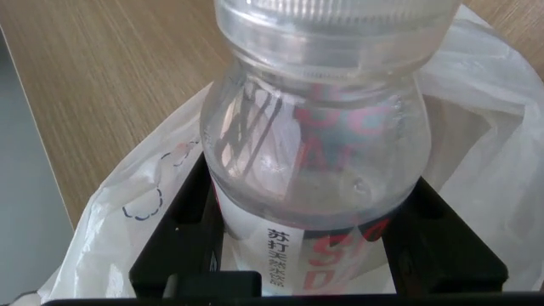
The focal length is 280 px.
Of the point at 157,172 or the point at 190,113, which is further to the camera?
the point at 190,113

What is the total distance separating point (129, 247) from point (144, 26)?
250 mm

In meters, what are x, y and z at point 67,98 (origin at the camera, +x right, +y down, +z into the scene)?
(-0.181, -0.048, 0.244)

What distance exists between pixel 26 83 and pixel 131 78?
9.7cm

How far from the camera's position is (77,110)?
23.7 centimetres

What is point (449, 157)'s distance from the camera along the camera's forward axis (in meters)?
0.18

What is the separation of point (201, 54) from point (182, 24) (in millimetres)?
52

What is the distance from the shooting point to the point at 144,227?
131mm

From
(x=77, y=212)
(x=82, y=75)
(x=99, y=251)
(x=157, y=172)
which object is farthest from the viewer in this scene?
(x=82, y=75)

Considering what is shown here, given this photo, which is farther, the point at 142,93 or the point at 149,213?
the point at 142,93

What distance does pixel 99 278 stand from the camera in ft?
0.38

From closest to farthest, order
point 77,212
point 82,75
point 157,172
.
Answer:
point 157,172 → point 77,212 → point 82,75

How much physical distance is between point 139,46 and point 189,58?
5.5 centimetres

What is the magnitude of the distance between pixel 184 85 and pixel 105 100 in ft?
0.23

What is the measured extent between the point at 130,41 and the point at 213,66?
0.10 metres

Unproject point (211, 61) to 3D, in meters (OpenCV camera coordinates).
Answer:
(-0.058, -0.086, 0.263)

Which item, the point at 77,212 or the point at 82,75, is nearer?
the point at 77,212

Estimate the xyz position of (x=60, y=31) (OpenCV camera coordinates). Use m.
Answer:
(-0.220, -0.125, 0.286)

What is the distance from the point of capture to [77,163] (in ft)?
0.70

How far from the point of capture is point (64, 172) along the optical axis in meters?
0.21

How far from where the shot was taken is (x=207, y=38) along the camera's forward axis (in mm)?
279

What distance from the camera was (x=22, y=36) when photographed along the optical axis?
0.28 metres

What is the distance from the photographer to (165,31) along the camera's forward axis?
0.931 feet
